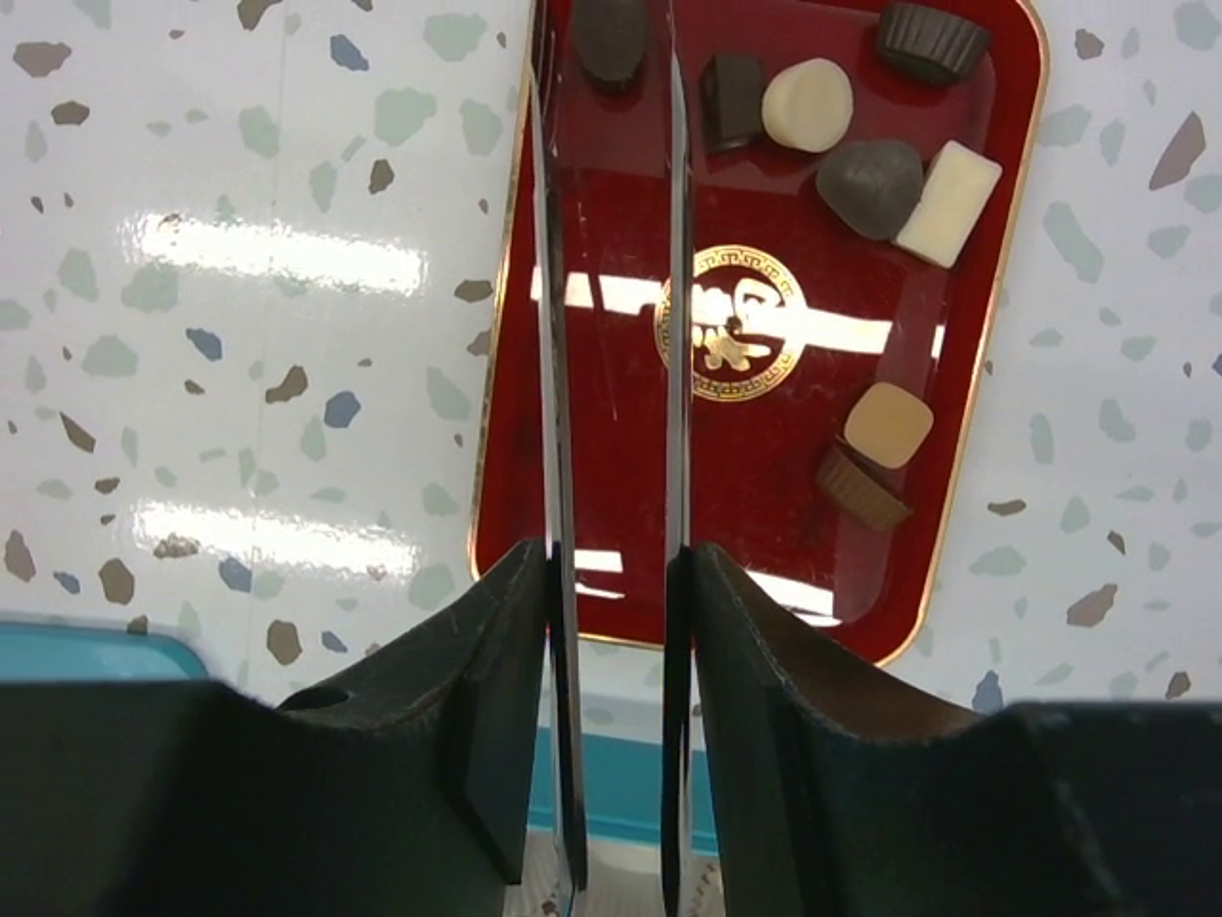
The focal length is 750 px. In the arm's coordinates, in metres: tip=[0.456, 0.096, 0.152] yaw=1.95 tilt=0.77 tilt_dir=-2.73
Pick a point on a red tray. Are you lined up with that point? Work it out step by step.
Red tray: at (863, 316)
Where the gripper would land if lowered straight down: (633, 478)
Gap right in the picture ~ 0.083 m
Gap up in the picture ~ 0.060 m
Picture right, in the arm's axes = (cos(yaw), sin(yaw)) = (cos(1.95), sin(1.95)) = (-0.370, 0.929)
Picture up, in the arm's axes = (-sin(yaw), cos(yaw)) = (-0.929, -0.370)
Move = gap right * picture right + gap up * picture up = 0.083 * (-0.370, 0.929) + 0.060 * (-0.929, -0.370) = (-0.086, 0.055) m
Goal = tip + move = (0.456, 0.096) + (-0.086, 0.055) = (0.370, 0.151) m
Distance to move = sqrt((-0.086)**2 + 0.055**2) = 0.102 m
Lined up (within 0.02 m)? 0.102 >= 0.02, so no
